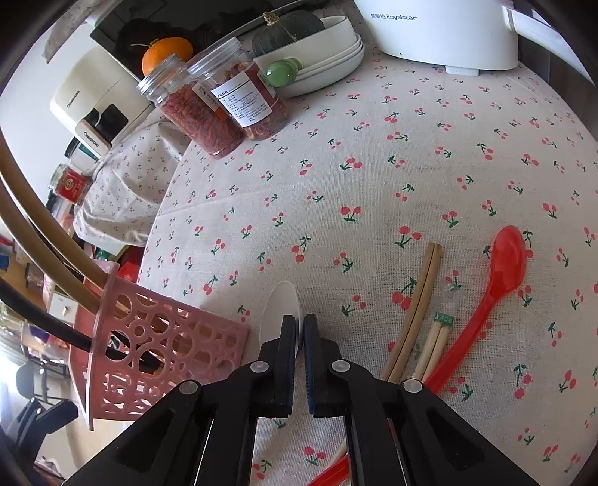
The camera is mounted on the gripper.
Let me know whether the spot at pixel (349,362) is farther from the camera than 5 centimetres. Yes.
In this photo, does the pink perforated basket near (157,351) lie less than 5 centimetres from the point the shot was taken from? No.
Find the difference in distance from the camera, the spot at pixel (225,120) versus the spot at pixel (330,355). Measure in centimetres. 12.9
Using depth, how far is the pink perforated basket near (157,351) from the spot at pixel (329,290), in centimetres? 10.0
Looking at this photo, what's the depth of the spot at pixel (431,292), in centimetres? 10.5
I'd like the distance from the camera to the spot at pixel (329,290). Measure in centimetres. 13.5
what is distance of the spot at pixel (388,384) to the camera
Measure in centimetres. 7.2
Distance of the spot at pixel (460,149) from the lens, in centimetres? 12.5
